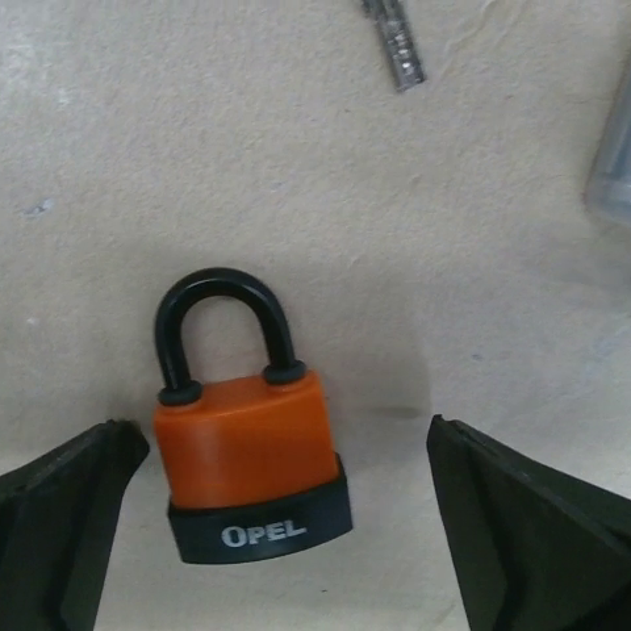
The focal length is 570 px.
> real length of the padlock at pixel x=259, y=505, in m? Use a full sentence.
The length of the padlock at pixel x=259, y=505 is about 0.072 m.
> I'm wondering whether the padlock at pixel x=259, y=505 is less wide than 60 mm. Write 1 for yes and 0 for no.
1
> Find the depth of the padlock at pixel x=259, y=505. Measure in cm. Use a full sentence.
The distance between the lens and the padlock at pixel x=259, y=505 is 13.7 cm.
